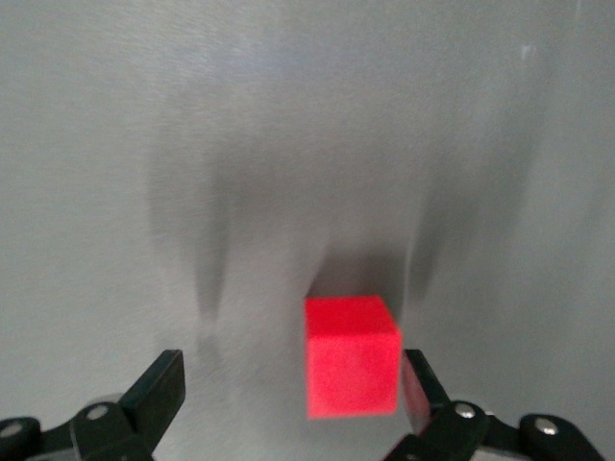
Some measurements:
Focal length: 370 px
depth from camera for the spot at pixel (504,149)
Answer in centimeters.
I'd say 14.6 centimeters.
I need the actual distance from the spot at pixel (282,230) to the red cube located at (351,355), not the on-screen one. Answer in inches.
The distance is about 2.1 inches.
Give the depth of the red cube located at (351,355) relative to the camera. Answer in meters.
The depth is 0.128 meters.
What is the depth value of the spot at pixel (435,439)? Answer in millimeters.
Estimated at 88 millimeters.
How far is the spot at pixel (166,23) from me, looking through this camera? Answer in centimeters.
Looks like 12.8 centimeters.
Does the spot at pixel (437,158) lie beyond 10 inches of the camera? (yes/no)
no
